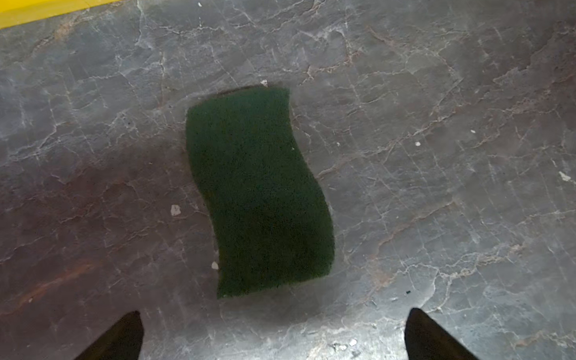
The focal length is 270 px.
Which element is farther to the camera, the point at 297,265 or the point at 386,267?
the point at 386,267

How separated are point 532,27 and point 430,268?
0.180 m

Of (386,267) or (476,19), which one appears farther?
(476,19)

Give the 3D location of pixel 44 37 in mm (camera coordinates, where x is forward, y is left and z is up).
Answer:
(193, 188, 103)

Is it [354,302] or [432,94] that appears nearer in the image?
[354,302]

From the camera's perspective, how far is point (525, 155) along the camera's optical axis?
0.612 ft

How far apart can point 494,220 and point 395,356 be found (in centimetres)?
10.2

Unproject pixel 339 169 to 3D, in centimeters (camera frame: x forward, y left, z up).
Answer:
(18.3, -3.4, 0.7)

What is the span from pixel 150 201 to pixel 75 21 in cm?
14.9

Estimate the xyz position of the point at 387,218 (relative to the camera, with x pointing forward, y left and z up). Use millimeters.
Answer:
(179, -64, -23)

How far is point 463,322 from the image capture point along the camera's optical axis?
17.0 cm

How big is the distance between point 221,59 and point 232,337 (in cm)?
17.6

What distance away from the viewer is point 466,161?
185mm

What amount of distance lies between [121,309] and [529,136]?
28.9 centimetres

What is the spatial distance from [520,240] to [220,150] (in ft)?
0.643

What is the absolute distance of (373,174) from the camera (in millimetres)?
183

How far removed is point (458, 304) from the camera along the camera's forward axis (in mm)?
172

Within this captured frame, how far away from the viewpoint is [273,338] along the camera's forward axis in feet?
0.546

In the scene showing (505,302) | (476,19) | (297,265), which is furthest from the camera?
(476,19)

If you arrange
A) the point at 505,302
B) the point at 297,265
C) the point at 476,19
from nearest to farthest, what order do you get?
the point at 297,265 → the point at 505,302 → the point at 476,19

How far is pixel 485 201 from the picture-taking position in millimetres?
181

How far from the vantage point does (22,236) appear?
172 mm

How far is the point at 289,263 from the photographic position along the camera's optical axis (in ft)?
0.494
